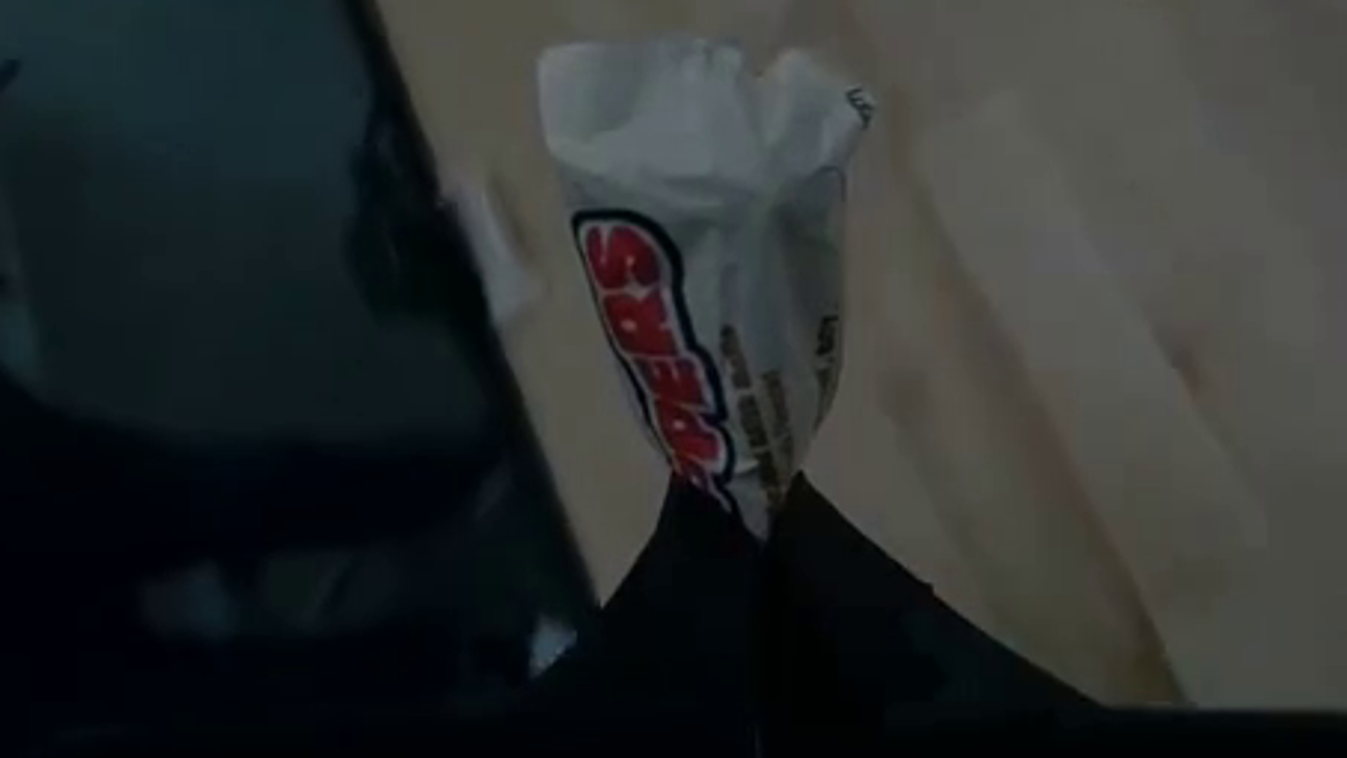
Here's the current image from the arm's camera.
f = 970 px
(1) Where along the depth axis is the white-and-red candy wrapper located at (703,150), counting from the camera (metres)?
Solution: about 0.086 metres
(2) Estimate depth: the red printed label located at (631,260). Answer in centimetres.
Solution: about 8.7 centimetres
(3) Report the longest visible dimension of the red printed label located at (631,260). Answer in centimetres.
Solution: about 2.8 centimetres
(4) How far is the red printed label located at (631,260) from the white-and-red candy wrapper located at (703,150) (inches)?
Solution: about 0.5 inches
